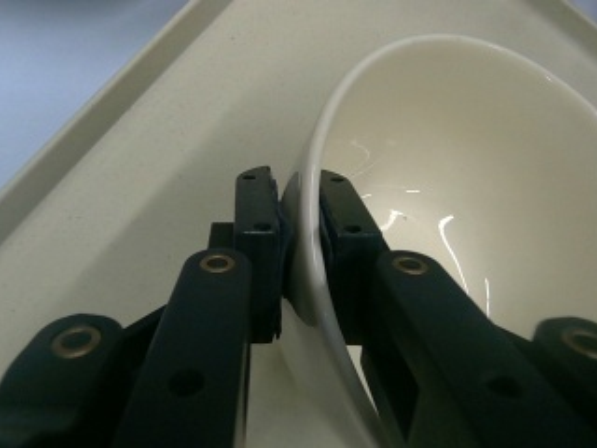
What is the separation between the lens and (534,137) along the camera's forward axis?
0.424 ft

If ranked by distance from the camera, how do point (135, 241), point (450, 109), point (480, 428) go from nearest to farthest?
1. point (480, 428)
2. point (450, 109)
3. point (135, 241)

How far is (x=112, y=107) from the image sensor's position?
5.82 inches

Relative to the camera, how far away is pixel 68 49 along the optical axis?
0.15 m

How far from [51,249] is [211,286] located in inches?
3.99

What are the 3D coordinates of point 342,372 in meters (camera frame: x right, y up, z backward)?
(0.008, -0.027, -0.075)

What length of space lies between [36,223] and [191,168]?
6.0 centimetres

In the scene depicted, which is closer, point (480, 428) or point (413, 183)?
point (480, 428)

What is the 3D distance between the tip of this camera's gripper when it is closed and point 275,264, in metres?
0.03

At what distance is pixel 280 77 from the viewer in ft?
0.59

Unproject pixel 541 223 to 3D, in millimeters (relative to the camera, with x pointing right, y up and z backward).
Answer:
(81, 0, -143)

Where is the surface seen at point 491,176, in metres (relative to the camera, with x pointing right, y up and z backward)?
(0.066, 0.016, -0.145)

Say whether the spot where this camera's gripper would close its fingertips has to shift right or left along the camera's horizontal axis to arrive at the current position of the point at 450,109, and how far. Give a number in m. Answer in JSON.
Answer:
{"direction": "right", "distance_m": 0.051}

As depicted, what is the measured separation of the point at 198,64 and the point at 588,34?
0.705 ft

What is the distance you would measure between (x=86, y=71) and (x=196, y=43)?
4.7 cm

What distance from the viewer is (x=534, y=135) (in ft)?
0.42

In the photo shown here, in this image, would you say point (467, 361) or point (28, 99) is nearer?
point (467, 361)

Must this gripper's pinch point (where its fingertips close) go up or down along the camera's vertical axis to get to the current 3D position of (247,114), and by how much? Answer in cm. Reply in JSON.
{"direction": "up", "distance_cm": 4.2}

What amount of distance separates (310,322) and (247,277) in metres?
0.02

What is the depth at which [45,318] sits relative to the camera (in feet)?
0.43

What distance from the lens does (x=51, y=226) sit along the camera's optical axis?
0.14 m

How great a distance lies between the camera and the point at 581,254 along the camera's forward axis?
13.9 cm

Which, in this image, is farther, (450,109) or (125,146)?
(125,146)

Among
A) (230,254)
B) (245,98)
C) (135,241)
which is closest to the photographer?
(230,254)

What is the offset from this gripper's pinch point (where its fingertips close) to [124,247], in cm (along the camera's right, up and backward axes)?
(-5.9, -1.3, -3.7)

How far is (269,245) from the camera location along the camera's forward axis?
0.263 feet

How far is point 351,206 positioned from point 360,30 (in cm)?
14.1
